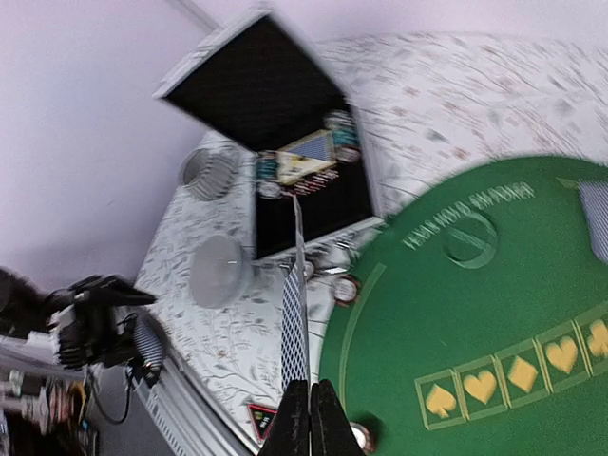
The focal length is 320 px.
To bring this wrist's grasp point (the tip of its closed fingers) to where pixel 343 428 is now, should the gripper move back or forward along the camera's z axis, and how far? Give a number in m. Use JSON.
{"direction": "back", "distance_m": 0.028}

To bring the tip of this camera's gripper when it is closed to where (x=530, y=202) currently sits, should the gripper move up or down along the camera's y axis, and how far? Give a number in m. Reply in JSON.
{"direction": "up", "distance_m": 0.078}

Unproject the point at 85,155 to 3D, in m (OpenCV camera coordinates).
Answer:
(-0.509, -0.165, 0.621)

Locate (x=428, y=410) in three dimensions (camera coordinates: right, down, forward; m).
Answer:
(0.130, 0.194, 0.287)

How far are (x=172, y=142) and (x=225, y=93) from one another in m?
0.418

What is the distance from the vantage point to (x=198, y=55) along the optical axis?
13.98 inches

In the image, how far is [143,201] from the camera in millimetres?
760

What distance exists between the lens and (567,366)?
221 millimetres

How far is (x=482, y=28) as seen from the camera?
390 millimetres

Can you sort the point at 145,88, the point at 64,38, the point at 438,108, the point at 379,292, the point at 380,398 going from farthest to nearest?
the point at 145,88 → the point at 64,38 → the point at 438,108 → the point at 379,292 → the point at 380,398

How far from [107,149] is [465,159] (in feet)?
2.412

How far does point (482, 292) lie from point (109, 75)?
0.818 meters

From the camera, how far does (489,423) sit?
0.807 ft

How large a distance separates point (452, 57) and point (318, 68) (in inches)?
8.51

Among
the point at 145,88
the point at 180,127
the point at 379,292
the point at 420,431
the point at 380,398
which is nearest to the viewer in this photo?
the point at 420,431

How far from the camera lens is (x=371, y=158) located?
16.01 inches

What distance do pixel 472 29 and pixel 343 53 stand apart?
0.841ft

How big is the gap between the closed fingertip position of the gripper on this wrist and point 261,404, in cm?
37.8

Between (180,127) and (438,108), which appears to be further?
(180,127)

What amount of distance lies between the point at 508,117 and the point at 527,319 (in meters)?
0.249

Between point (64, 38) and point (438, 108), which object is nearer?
point (438, 108)

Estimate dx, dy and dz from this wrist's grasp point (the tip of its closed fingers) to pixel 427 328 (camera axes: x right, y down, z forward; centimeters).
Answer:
(13.1, 5.8, 23.0)

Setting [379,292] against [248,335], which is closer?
[379,292]

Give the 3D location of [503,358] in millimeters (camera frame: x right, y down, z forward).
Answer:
(197, 132, 264)

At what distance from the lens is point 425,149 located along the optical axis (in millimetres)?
402

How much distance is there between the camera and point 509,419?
236mm

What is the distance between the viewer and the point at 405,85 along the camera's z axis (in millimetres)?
458
